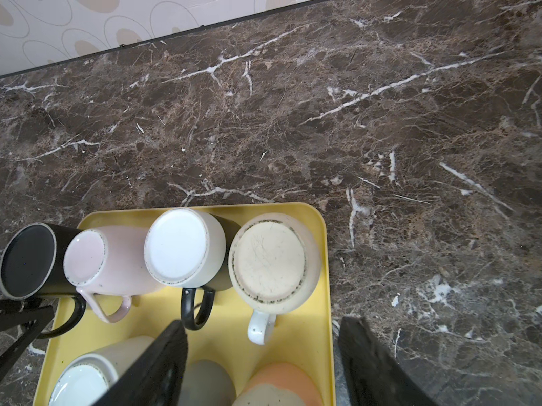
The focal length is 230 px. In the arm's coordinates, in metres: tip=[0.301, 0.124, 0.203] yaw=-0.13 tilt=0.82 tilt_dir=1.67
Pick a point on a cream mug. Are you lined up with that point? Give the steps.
Cream mug: at (274, 255)
Going straight down, the gripper lands at: (290, 307)
Gap right in the image ≈ -0.012 m
Gap up in the image ≈ 0.038 m
Image right, in the arm's axes = (cos(yaw), sin(yaw)) = (cos(-0.13), sin(-0.13)) = (0.992, -0.130)
Image up, in the arm's axes = (-sin(yaw), cos(yaw)) = (0.130, 0.992)
Move = gap right * image right + gap up * image up = -0.012 * (0.992, -0.130) + 0.038 * (0.130, 0.992) = (-0.007, 0.039) m
Goal = tip + move = (0.301, 0.124) + (-0.007, 0.039) = (0.294, 0.163) m
Length of the move = sqrt((-0.007)^2 + 0.039^2) = 0.040 m
Lined up (within 0.02 m)? 0.040 >= 0.02, so no
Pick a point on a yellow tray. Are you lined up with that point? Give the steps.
Yellow tray: at (299, 344)
Going straight down, the gripper lands at: (290, 307)
Gap right in the image ≈ -0.003 m
Gap up in the image ≈ -0.045 m
Image right, in the arm's axes = (cos(yaw), sin(yaw)) = (cos(-0.13), sin(-0.13)) = (0.992, -0.130)
Image up, in the arm's axes = (-sin(yaw), cos(yaw)) = (0.130, 0.992)
Move = gap right * image right + gap up * image up = -0.003 * (0.992, -0.130) + (-0.045) * (0.130, 0.992) = (-0.009, -0.044) m
Goal = tip + move = (0.301, 0.124) + (-0.009, -0.044) = (0.292, 0.080) m
Length of the move = sqrt((-0.009)^2 + (-0.044)^2) = 0.045 m
Lined up (within 0.02 m)? 0.045 >= 0.02, so no
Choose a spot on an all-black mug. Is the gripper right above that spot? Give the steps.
All-black mug: at (30, 268)
Going straight down, the gripper lands at: (290, 307)
Gap right in the image ≈ -0.285 m
Gap up in the image ≈ 0.032 m
Image right, in the arm's axes = (cos(yaw), sin(yaw)) = (cos(-0.13), sin(-0.13)) = (0.992, -0.130)
Image up, in the arm's axes = (-sin(yaw), cos(yaw)) = (0.130, 0.992)
Move = gap right * image right + gap up * image up = -0.285 * (0.992, -0.130) + 0.032 * (0.130, 0.992) = (-0.279, 0.069) m
Goal = tip + move = (0.301, 0.124) + (-0.279, 0.069) = (0.022, 0.193) m
Length of the move = sqrt((-0.279)^2 + 0.069^2) = 0.287 m
Lined up (within 0.02 m)? 0.287 >= 0.02, so no
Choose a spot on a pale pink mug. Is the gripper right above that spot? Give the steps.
Pale pink mug: at (104, 268)
Going straight down, the gripper lands at: (290, 307)
Gap right in the image ≈ -0.181 m
Gap up in the image ≈ 0.031 m
Image right, in the arm's axes = (cos(yaw), sin(yaw)) = (cos(-0.13), sin(-0.13)) = (0.992, -0.130)
Image up, in the arm's axes = (-sin(yaw), cos(yaw)) = (0.130, 0.992)
Move = gap right * image right + gap up * image up = -0.181 * (0.992, -0.130) + 0.031 * (0.130, 0.992) = (-0.176, 0.054) m
Goal = tip + move = (0.301, 0.124) + (-0.176, 0.054) = (0.125, 0.178) m
Length of the move = sqrt((-0.176)^2 + 0.054^2) = 0.184 m
Lined up (within 0.02 m)? 0.184 >= 0.02, so no
